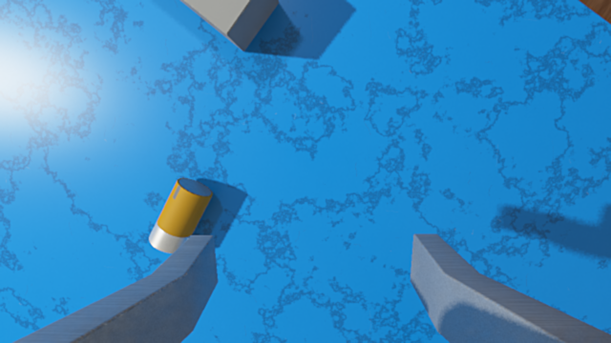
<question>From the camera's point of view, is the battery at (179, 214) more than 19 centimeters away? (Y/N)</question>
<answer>Y</answer>
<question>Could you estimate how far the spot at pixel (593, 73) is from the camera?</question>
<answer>26.3 centimeters</answer>
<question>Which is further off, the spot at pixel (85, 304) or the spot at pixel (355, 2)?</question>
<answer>the spot at pixel (85, 304)</answer>
